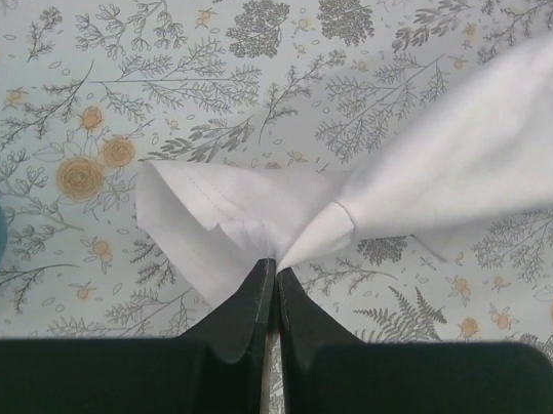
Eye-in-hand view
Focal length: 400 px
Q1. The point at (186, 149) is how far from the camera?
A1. 37.6 centimeters

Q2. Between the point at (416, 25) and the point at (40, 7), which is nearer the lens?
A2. the point at (40, 7)

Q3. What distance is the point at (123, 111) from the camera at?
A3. 37.1 centimeters

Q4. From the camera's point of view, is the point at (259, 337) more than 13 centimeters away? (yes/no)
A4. no

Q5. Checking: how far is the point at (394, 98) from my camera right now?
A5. 41.3 centimeters

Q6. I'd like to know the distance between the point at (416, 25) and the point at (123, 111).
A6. 31.0 centimeters

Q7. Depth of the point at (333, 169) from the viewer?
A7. 39.5 centimeters

